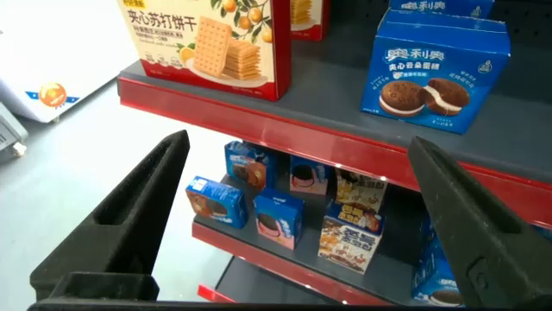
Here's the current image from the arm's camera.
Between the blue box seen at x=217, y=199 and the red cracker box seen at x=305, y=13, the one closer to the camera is the red cracker box.
